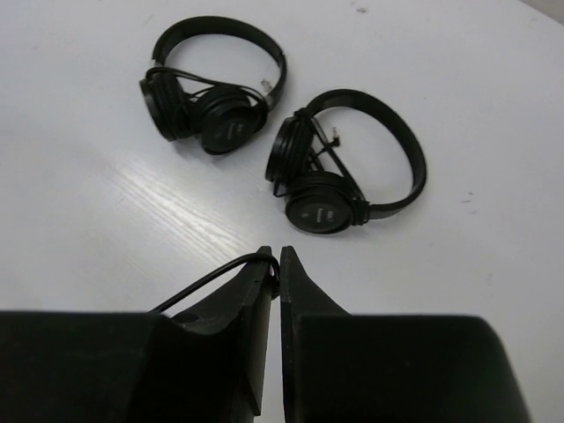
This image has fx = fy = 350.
**Question:** Of the surface at (350, 324) and the surface at (340, 218), which sits deeper in the scene?
**Answer:** the surface at (340, 218)

**Question:** Looking at this photo, what's the depth of the surface at (228, 47)?
**Answer:** approx. 41 centimetres

**Question:** how far away is the surface at (199, 25) from the camera in this shot
**Answer:** approx. 40 centimetres

**Question:** depth from camera for the surface at (66, 116)
**Answer:** approx. 38 centimetres

